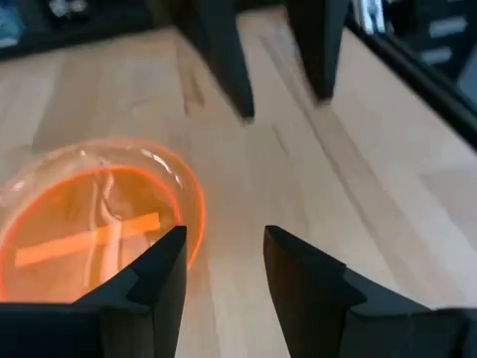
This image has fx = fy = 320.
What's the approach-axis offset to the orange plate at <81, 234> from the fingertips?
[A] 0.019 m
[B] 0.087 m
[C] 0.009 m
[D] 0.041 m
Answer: B
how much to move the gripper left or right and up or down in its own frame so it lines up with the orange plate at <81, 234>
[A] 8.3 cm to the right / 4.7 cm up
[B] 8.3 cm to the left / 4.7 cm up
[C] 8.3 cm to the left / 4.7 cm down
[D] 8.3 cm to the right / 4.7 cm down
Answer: C
